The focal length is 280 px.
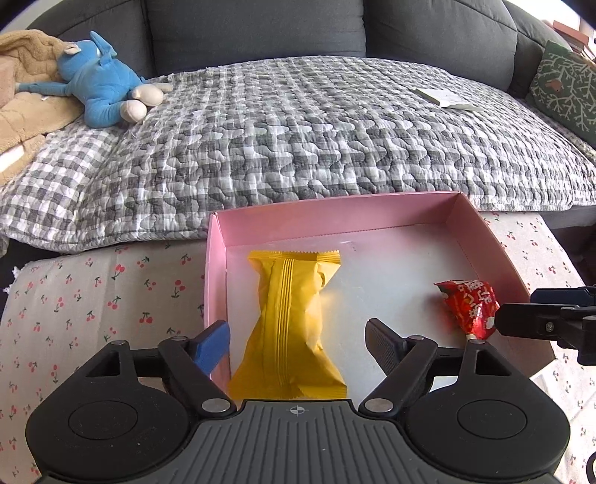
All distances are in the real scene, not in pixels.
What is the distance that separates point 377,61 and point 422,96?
0.275 m

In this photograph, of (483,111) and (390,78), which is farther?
(390,78)

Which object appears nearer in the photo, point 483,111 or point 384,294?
point 384,294

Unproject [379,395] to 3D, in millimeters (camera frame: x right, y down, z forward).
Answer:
(21, 36, 64)

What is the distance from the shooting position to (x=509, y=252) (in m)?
0.264

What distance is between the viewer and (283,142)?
0.277 metres

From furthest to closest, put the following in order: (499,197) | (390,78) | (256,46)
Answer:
(256,46) > (390,78) > (499,197)

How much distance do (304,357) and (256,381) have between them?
3.5 centimetres

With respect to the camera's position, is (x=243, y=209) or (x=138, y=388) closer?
(x=138, y=388)

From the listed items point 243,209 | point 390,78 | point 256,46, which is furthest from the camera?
point 256,46

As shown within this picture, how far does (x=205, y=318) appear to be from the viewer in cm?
16.7

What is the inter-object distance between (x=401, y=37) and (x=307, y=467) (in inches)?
34.00

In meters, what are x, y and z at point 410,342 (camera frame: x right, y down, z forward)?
(0.045, 0.034, 0.101)

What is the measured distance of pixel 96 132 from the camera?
14.52 inches

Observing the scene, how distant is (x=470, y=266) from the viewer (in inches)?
9.80

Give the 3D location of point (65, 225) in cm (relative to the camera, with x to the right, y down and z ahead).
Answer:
(-29.4, -4.1, 25.8)

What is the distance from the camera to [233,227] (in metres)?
0.243

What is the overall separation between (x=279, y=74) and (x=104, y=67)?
1.189 ft

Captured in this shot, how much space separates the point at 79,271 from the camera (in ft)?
0.797

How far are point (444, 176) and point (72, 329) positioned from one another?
43.2cm

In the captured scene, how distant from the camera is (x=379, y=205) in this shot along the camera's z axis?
251 mm

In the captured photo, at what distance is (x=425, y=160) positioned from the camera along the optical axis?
0.904 ft

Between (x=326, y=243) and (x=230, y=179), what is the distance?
11.5 cm
